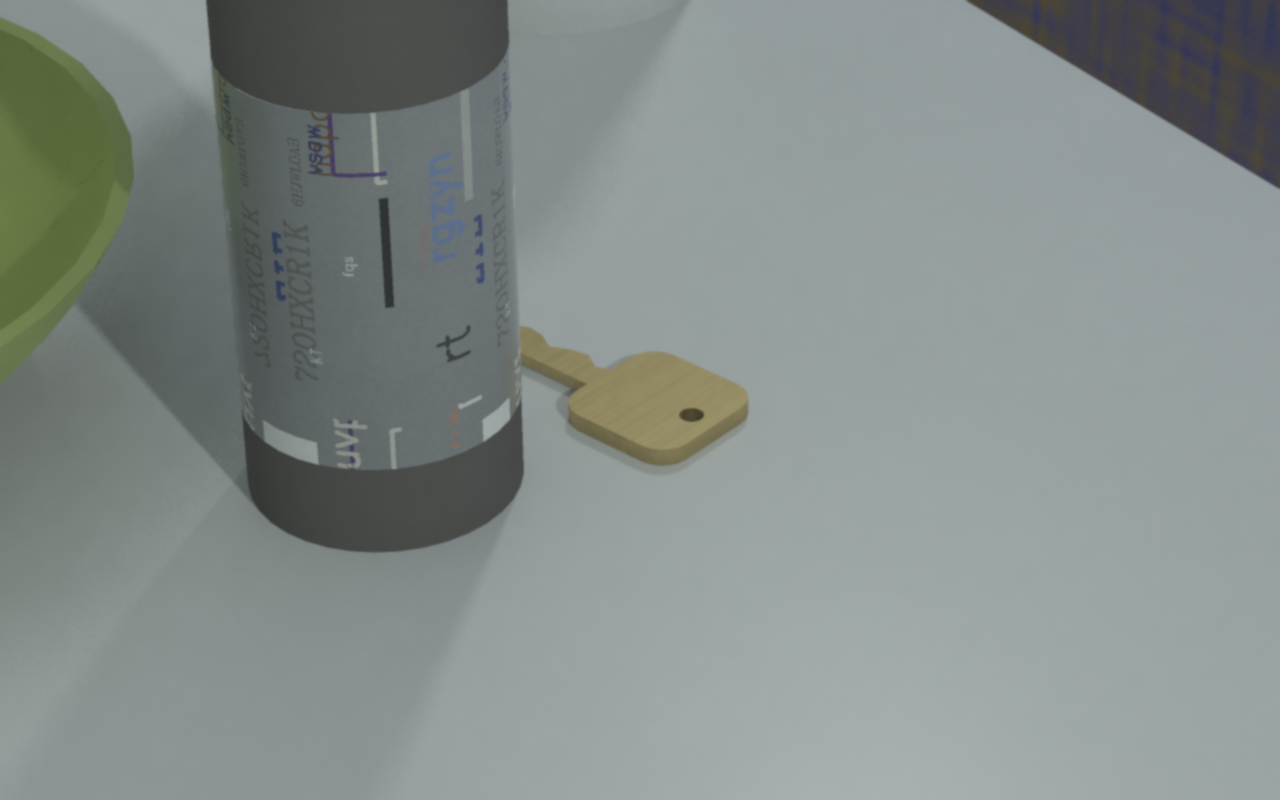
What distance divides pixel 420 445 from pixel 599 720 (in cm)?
5.3

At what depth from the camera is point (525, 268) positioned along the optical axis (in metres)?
0.59

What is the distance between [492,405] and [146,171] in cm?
12.8

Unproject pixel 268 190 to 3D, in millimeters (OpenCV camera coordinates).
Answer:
(-52, -30, 495)

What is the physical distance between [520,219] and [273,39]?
0.431 feet

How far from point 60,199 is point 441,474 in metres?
0.09

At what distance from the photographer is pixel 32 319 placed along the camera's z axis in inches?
20.18

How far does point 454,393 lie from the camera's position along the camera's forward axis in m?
0.51

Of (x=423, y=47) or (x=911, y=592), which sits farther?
(x=911, y=592)

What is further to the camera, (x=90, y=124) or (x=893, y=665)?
(x=90, y=124)

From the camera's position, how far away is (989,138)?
629mm

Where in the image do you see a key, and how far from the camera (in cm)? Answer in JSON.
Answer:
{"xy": [642, 400], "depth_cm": 55.2}

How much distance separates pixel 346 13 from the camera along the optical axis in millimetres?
476

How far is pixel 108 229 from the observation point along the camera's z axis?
1.753 ft

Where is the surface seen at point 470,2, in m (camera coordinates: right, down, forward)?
(-0.023, -0.055, 0.483)

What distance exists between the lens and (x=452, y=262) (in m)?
0.50

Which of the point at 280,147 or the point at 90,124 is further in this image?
the point at 90,124

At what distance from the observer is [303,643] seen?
50.5 cm
